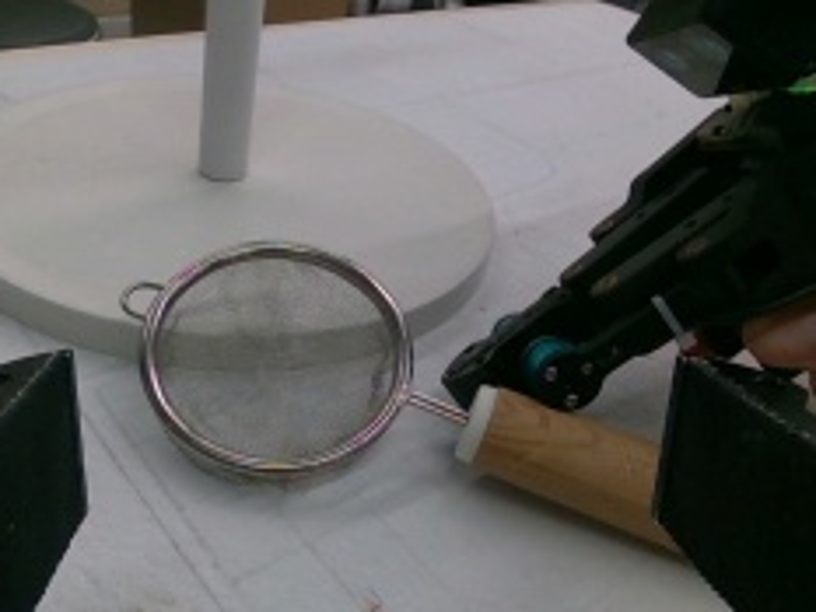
### Check whether the width of the strainer is under 60 mm. Return a boolean.
false

### Checking: how far is the strainer from my camera right now?
216 mm

